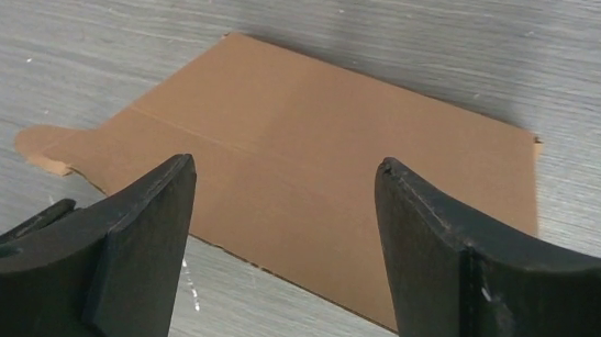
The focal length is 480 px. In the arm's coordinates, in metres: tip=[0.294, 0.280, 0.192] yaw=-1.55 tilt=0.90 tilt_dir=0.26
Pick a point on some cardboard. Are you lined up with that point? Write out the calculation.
Cardboard: at (288, 124)
Spot straight below the gripper: (361, 132)
Error right in the picture ≈ -0.027 m
Error up in the picture ≈ 0.009 m
Picture right, in the arm's axes = (cos(yaw), sin(yaw)) = (cos(-1.55), sin(-1.55)) = (0.021, -1.000)
Picture up, in the arm's axes = (-sin(yaw), cos(yaw)) = (1.000, 0.021)
Move = error right · picture right + error up · picture up = -0.027 · (0.021, -1.000) + 0.009 · (1.000, 0.021) = (0.008, 0.027) m
New position = tip + move = (0.294, 0.280) + (0.008, 0.027) = (0.302, 0.307) m
Length of the move = √(0.008² + 0.027²) = 0.028 m
Lined up (within 0.02 m)? 0.028 ≥ 0.02, so no
